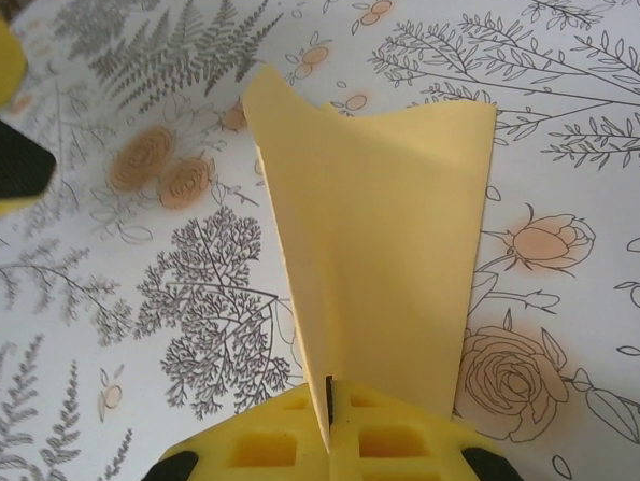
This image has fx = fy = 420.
Camera distance of pixel (0, 396)?
around 0.167 m
which one closer to camera, pixel (616, 311) or pixel (104, 88)?
pixel (616, 311)
Camera-to-pixel (353, 64) range?
around 0.179 m
depth from camera for pixel (266, 322)
around 0.134 m
Depth to pixel (381, 259), please.
around 0.123 m
distance camera pixel (571, 43)
around 0.139 m
